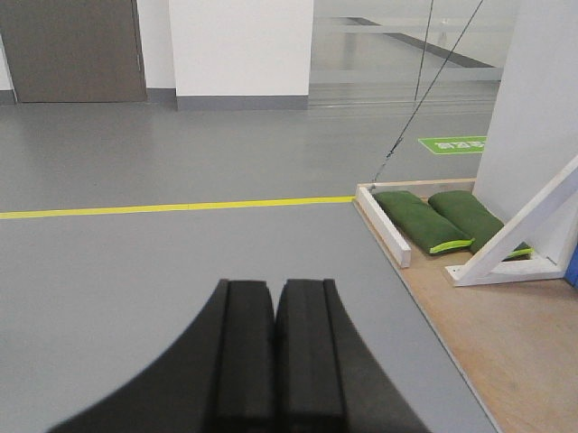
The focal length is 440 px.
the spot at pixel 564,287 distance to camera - 1.49 m.
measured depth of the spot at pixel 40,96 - 3.33 m.
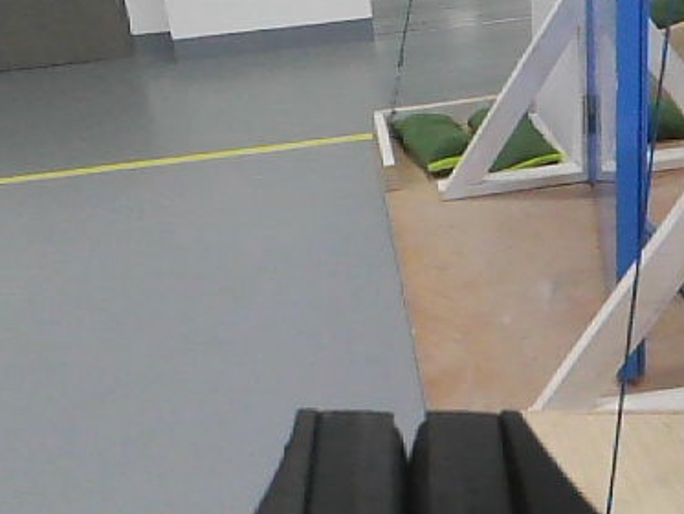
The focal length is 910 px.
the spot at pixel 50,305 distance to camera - 2.30 m.
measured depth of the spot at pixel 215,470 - 1.61 m.
